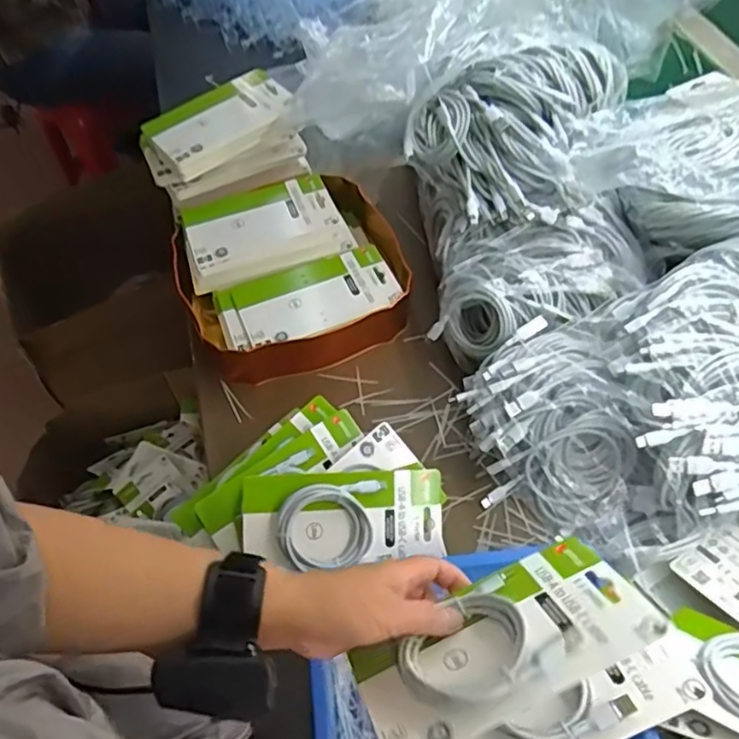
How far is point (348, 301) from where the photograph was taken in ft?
2.338

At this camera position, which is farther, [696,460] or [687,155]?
[687,155]

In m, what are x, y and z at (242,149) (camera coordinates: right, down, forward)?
(-0.162, -0.274, 0.794)

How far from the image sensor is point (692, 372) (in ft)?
1.786

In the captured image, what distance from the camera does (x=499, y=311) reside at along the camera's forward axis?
2.094ft

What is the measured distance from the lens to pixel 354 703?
506mm

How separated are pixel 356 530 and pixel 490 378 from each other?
0.190 m

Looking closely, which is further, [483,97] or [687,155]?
[483,97]

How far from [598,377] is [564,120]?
272mm

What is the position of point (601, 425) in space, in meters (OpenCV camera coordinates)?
(0.213, 0.054, 0.592)

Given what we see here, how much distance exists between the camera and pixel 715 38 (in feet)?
3.674

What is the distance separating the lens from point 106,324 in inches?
48.35

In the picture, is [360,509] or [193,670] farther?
[360,509]

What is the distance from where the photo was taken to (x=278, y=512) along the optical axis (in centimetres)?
52.6

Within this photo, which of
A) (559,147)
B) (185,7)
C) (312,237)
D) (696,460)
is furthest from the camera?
(185,7)

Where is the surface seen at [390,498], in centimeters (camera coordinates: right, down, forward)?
(1.8, 11.7, 55.7)

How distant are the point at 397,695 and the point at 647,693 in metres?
0.196

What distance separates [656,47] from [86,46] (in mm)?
1171

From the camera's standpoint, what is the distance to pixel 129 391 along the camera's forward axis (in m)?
1.155

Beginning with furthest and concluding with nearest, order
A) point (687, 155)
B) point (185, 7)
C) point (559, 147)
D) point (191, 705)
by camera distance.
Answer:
point (185, 7) > point (559, 147) > point (687, 155) > point (191, 705)

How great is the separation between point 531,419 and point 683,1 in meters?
0.888

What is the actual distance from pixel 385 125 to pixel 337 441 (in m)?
0.485

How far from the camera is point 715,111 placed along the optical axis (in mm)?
599
